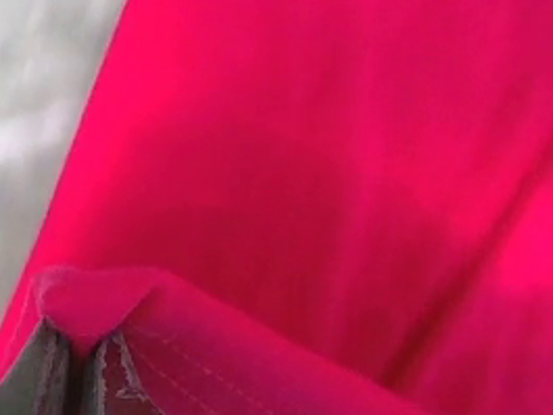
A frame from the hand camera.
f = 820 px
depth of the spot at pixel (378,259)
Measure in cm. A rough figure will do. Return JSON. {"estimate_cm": 24}
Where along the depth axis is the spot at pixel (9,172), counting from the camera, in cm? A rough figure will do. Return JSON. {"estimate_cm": 21}
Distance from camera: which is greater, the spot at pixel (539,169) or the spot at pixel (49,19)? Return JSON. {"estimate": "spot at pixel (539,169)"}
